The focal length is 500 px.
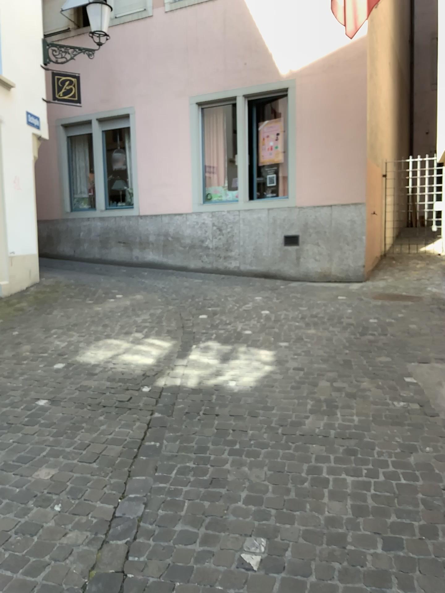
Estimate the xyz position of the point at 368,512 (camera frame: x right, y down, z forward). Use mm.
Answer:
(637, 955, 2189)

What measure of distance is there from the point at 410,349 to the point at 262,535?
2.88 m

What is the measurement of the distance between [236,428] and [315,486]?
2.49 ft

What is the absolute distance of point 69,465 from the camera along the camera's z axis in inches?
105

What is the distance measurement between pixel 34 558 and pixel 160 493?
24.4 inches

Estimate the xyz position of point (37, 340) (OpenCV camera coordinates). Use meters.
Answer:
(-1.85, 0.45, 4.95)

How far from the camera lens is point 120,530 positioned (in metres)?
2.15

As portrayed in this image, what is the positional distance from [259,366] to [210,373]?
0.42 metres

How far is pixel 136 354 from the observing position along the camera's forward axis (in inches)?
179

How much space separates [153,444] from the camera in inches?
114

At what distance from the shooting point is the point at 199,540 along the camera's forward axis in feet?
6.80

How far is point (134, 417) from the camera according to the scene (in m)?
3.25

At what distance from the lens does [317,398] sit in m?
3.44

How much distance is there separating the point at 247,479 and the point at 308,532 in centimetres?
48

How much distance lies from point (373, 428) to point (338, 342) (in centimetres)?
179

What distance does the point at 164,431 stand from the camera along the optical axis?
120 inches

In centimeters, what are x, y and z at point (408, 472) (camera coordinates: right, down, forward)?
(92, 89, 248)

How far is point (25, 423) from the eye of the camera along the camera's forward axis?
10.3 ft
